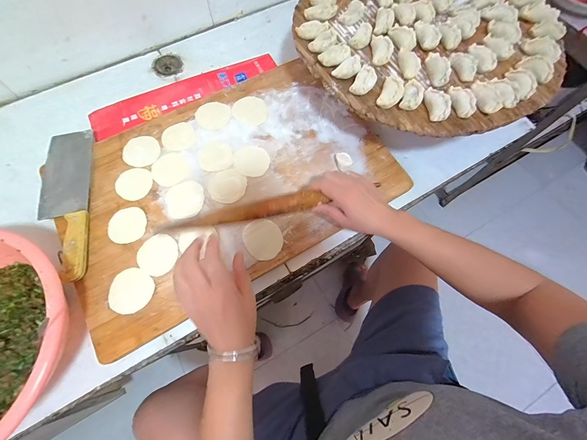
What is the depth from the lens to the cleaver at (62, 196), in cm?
44.9
